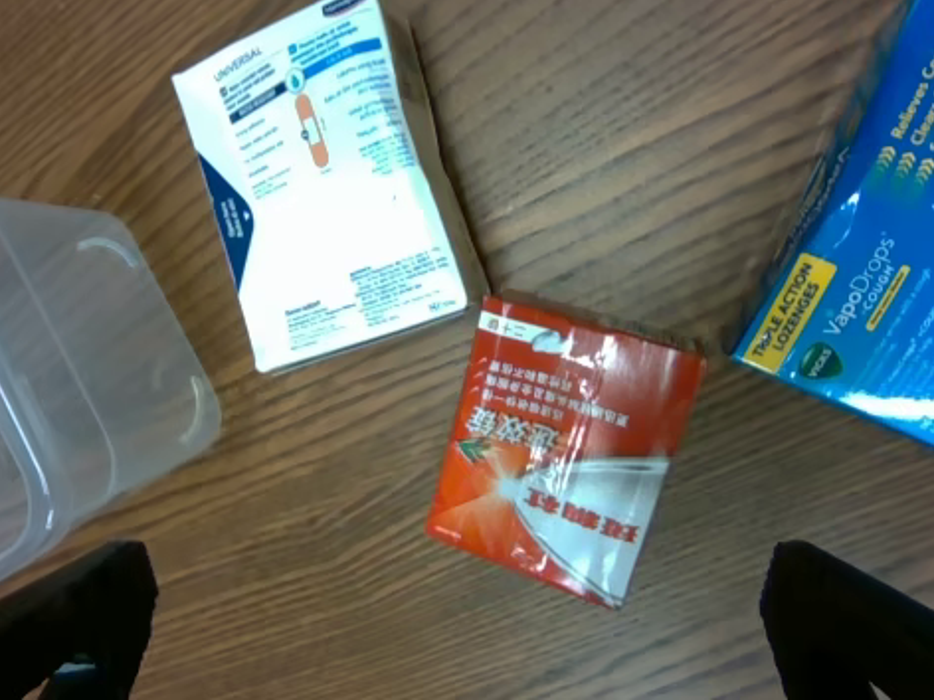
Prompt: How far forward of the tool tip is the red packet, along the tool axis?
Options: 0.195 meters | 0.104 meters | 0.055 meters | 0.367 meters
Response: 0.104 meters

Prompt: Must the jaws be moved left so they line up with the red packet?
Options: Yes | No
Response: No

